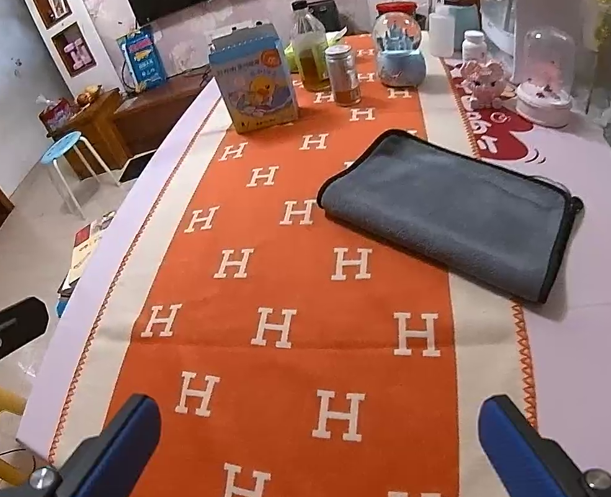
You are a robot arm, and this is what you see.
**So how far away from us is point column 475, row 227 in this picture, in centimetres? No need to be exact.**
approx. 40 cm

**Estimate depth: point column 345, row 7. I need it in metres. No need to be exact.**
approx. 1.96 m

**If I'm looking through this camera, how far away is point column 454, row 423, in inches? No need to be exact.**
approx. 11 in

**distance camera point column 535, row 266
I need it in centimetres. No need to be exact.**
approx. 34 cm

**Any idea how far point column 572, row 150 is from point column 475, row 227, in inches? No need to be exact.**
approx. 11 in

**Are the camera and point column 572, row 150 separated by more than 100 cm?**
no

